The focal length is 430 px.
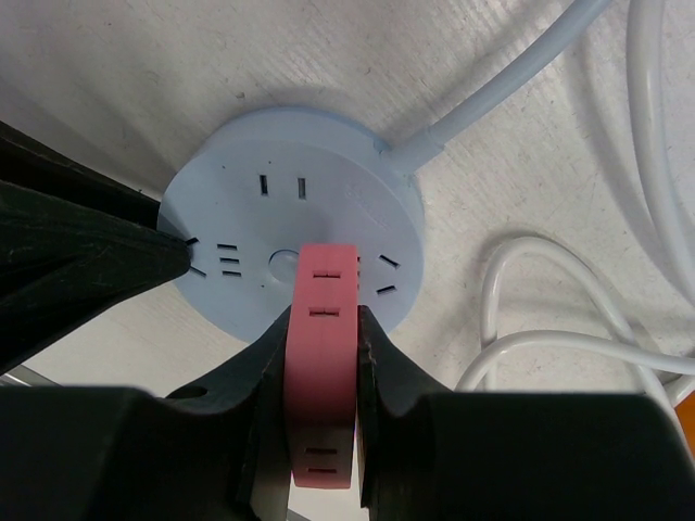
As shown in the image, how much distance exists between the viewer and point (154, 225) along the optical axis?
168 mm

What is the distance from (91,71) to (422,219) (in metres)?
0.133

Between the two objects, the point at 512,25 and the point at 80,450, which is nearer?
the point at 80,450

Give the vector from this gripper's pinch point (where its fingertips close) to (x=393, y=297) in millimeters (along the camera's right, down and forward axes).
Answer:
(24, -5, 13)

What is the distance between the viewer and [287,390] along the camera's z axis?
0.308ft

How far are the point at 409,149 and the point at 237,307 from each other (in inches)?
3.72

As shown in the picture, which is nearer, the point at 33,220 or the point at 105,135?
the point at 33,220

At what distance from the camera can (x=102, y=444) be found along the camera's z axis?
0.032 meters

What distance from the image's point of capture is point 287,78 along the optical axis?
0.478ft

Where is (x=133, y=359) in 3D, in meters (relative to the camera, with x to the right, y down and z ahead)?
(-0.131, 0.057, 0.258)

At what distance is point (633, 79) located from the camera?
0.133m

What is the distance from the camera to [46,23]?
144 millimetres

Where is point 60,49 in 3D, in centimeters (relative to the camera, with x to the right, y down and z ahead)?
(-10.2, -7.7, 14.9)

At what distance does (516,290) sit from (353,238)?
87mm

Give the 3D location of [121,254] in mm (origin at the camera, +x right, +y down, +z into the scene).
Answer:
(-71, -4, 133)

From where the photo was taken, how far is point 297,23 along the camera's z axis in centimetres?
13.5

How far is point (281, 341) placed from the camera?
10.6cm

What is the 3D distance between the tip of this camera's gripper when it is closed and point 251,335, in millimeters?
53

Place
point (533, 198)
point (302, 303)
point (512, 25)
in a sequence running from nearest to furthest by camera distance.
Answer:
point (302, 303)
point (512, 25)
point (533, 198)

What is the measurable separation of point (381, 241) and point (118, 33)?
0.375 feet

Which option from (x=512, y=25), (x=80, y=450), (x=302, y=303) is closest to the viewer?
(x=80, y=450)

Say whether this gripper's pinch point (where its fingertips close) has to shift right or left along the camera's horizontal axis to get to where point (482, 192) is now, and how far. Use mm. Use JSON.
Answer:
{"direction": "right", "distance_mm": 58}

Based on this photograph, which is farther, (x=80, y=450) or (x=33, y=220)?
(x=33, y=220)

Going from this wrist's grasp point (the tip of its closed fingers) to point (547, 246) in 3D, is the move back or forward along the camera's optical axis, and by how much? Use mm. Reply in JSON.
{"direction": "forward", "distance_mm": 21}

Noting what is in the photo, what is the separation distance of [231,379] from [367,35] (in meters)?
0.113

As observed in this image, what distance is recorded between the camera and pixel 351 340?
98mm
